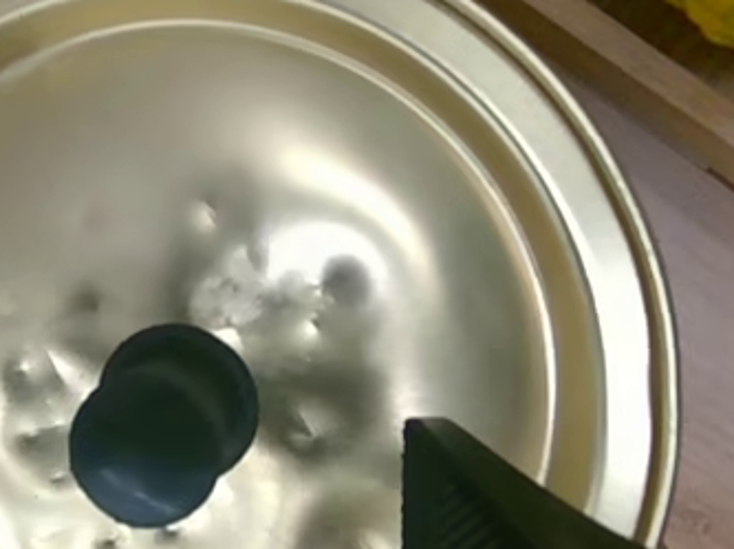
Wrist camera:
depth of the surface at (x=131, y=369)
Report lengths in cm. 12.5 centimeters.
the depth at the surface at (x=179, y=120)? Report lengths in cm. 14.5 centimeters.
Estimate depth: the surface at (x=569, y=351). Report lengths in cm. 15.5 centimeters.
Let me check the distance from the surface at (x=131, y=369) to the surface at (x=124, y=60). Report lengths in cm. 5.6 centimeters.
Find out if the surface at (x=571, y=201) is farther than 9 centimeters from the camera
Yes or no? Yes.
Tell me the distance between the camera and the surface at (x=67, y=411). Report lengths in cm. 14.5 centimeters.
